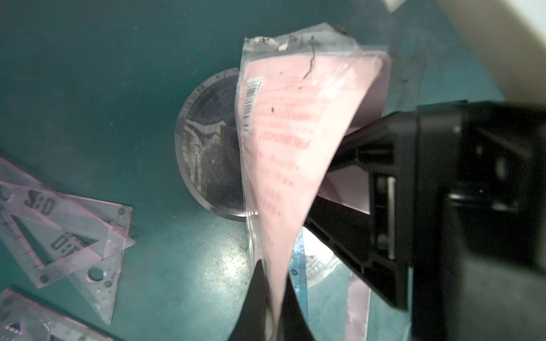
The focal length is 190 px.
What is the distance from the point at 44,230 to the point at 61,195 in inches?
0.93

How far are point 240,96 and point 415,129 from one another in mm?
86

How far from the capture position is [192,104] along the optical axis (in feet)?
0.395

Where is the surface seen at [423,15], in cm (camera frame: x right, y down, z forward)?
(11.0, -10.1, 13.7)

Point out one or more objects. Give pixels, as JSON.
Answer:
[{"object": "ruler set pouch", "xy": [283, 142]}]

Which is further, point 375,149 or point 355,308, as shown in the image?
point 355,308

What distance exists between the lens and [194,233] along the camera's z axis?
0.428ft

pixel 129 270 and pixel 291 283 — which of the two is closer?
pixel 291 283

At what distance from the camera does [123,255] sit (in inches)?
4.92

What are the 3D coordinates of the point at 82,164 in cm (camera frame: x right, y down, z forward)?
(-11.4, -0.1, 11.5)

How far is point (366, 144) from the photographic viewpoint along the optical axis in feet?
0.256

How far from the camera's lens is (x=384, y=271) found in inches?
2.94

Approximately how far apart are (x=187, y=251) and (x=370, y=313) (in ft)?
0.517

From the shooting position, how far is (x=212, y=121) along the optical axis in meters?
0.123

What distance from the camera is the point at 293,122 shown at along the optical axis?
7.3cm

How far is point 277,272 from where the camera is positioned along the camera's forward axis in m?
0.072

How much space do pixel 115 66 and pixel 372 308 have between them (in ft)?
0.816

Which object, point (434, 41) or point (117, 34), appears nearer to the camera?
point (117, 34)
